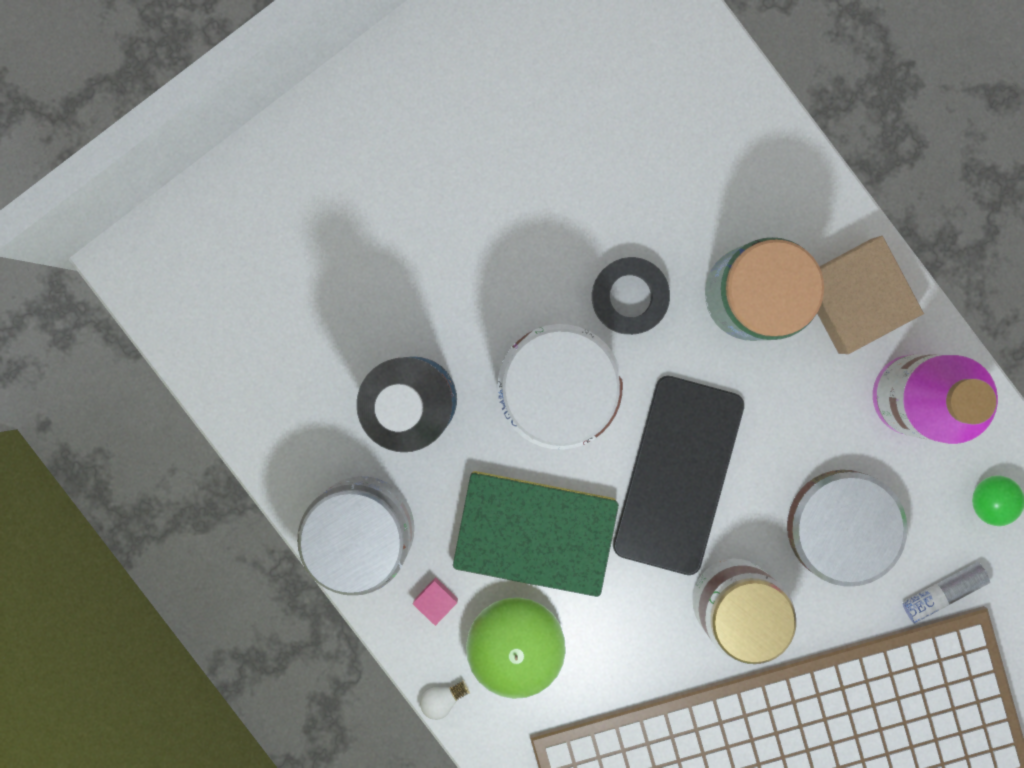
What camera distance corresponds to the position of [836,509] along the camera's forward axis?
1241 millimetres

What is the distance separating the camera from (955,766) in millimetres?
1264

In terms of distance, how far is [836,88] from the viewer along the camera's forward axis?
6.509ft

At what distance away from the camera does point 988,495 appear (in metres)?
1.243

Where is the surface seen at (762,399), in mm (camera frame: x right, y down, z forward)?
(190, 12, 1274)

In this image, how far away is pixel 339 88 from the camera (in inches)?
49.93

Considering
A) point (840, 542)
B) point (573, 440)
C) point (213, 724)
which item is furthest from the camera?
point (213, 724)

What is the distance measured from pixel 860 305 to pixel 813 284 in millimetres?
94

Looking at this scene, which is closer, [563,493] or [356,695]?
[563,493]

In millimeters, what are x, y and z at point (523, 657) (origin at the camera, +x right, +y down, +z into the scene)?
(8, 197, 1209)

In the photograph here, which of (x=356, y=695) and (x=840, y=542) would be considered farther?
(x=356, y=695)

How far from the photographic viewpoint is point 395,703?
1996 millimetres

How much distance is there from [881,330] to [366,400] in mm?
388

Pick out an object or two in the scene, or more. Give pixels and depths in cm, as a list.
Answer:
- jar [764,290]: 115.3 cm
- box [865,296]: 123.3 cm

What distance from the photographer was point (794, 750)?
1263 millimetres

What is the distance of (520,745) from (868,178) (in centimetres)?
96.9

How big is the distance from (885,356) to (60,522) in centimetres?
101.8

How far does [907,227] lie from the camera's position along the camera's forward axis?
78.25 inches
